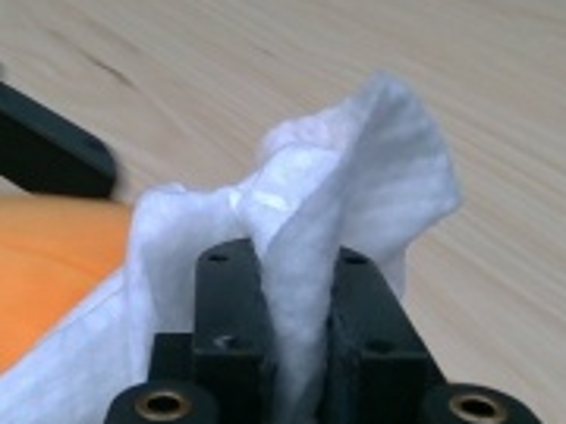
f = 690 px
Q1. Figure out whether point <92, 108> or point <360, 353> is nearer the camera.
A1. Point <360, 353>

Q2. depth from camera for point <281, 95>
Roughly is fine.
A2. 375 mm

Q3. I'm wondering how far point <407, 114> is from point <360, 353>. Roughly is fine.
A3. 45 mm

